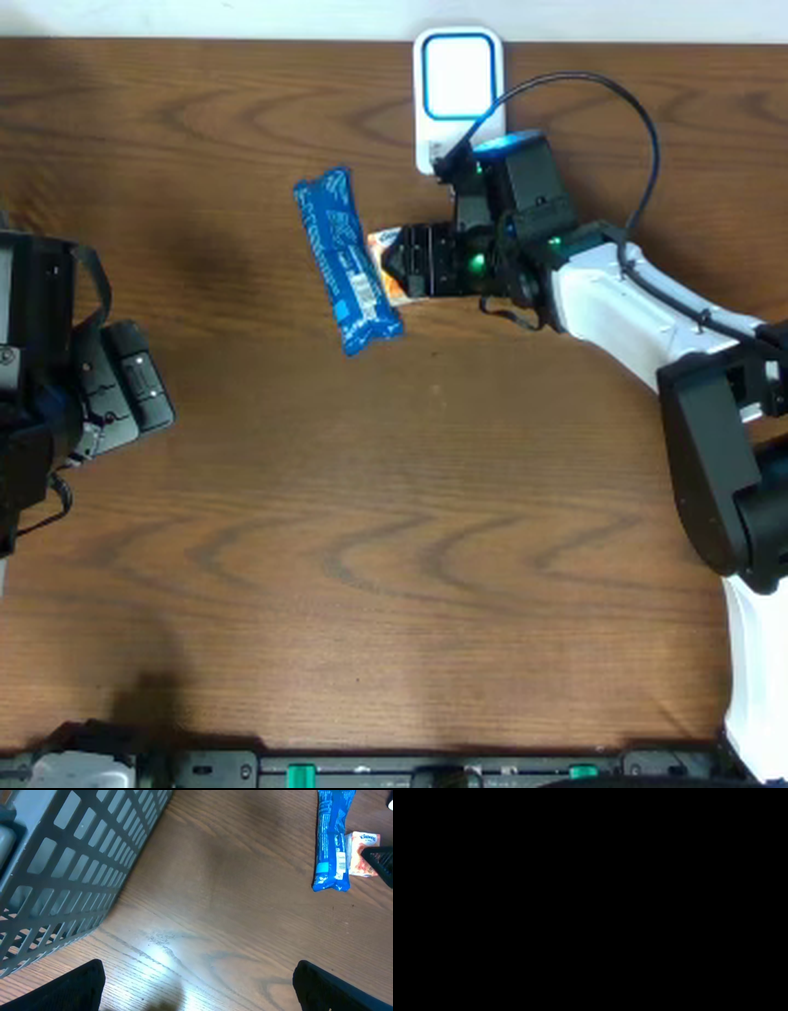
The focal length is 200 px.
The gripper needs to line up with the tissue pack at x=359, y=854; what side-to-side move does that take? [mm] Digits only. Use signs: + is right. 286
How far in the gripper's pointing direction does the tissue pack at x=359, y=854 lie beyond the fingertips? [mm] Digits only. 280
